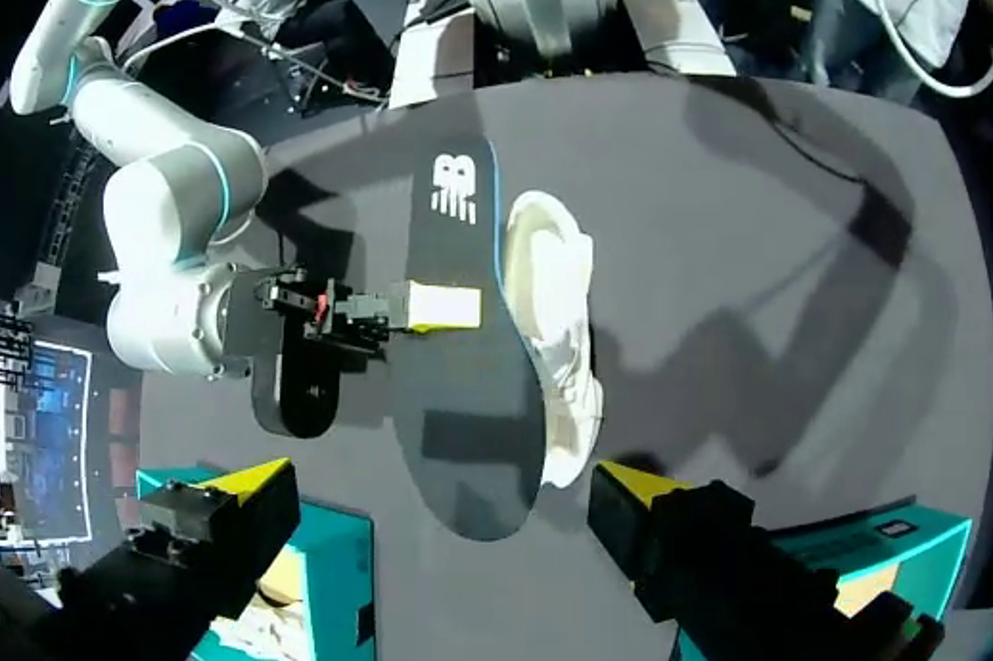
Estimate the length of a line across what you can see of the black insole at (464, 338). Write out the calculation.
True size ≈ 7.9 cm
Edges: (387, 353), (515, 329)
Size in pixels = √((515 - 387)² + (353 - 329)²) = 130 px
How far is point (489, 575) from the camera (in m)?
0.410
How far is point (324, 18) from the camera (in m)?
1.096
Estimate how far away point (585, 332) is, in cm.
35.9
